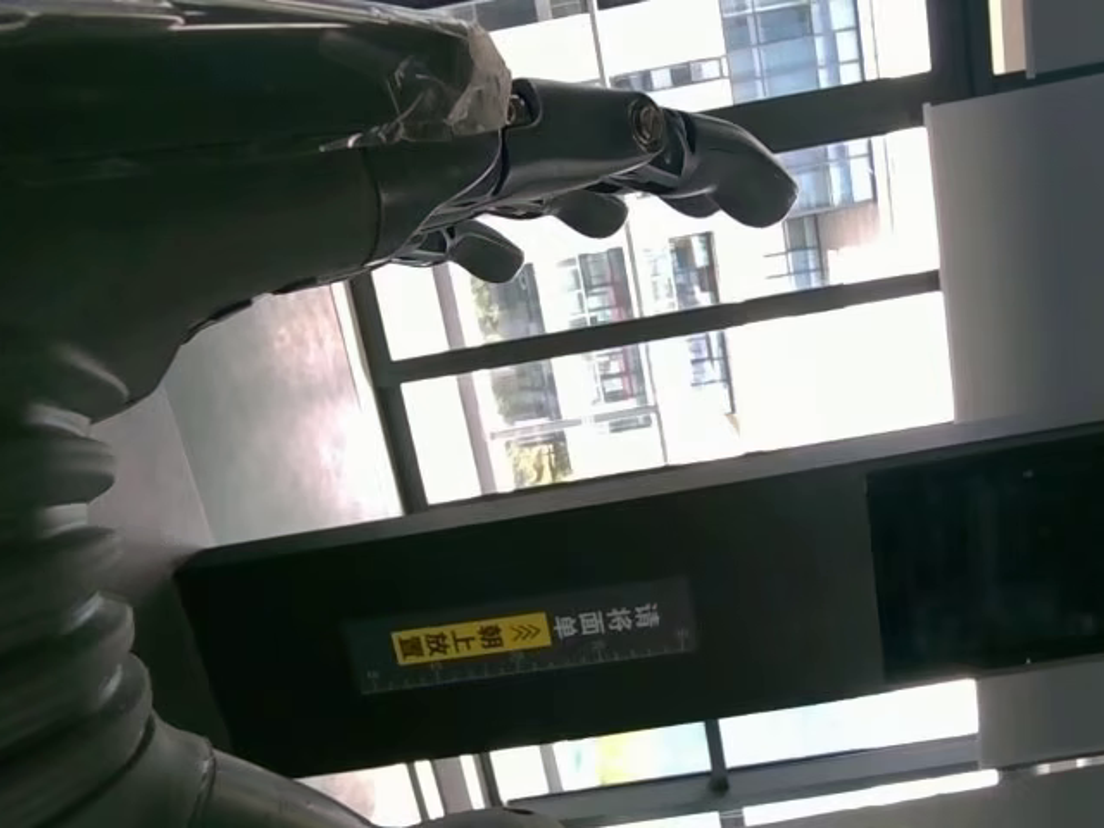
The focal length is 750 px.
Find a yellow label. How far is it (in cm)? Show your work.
Location: (489, 637)
Opposite edges: (393, 650), (548, 628)
Span in the image = √((548 - 393)² + (650 - 628)²) = 157 px
Physical span ≈ 8.2 cm
Distance from the camera = focal length · physical span / span in the image = 750 · 8.2 / 157 = 39.2 cm
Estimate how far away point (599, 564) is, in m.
0.366
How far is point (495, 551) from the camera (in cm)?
36.7
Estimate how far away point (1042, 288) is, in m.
2.076
